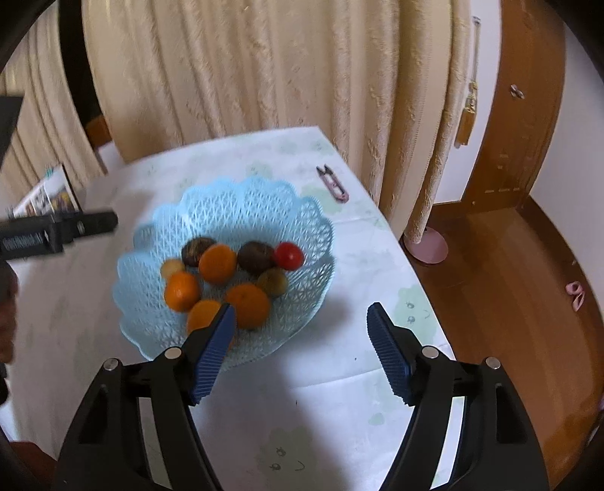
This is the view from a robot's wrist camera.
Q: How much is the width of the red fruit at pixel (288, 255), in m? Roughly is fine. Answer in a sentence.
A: The real width of the red fruit at pixel (288, 255) is roughly 0.03 meters.
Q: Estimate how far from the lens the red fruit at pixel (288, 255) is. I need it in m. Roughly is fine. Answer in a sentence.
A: The red fruit at pixel (288, 255) sits 0.21 meters from the camera.
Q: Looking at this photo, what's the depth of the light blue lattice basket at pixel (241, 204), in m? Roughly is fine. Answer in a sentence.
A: The light blue lattice basket at pixel (241, 204) appears at a camera distance of 0.26 meters.
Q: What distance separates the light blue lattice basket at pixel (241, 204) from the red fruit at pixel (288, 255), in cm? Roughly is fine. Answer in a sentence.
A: distance from the light blue lattice basket at pixel (241, 204) to the red fruit at pixel (288, 255) is roughly 10 centimeters
